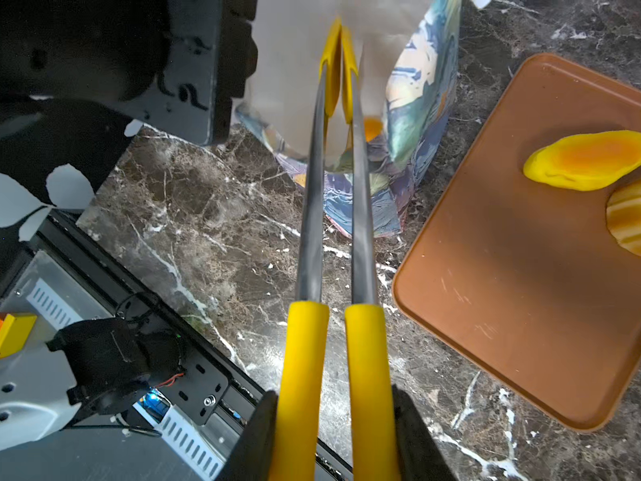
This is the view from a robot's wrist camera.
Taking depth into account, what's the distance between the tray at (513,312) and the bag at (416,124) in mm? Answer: 288 millimetres.
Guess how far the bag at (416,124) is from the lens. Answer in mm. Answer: 146 millimetres.
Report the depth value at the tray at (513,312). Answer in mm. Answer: 318 millimetres.
